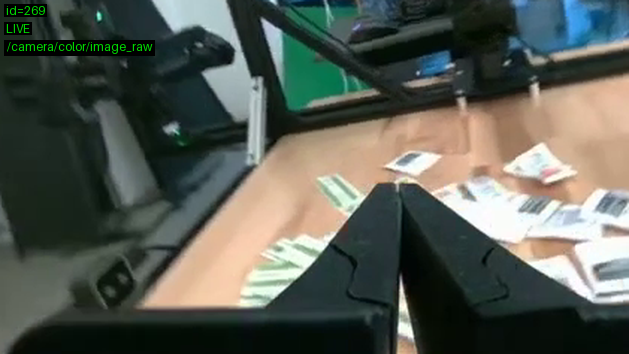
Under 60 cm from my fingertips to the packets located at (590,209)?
Yes.

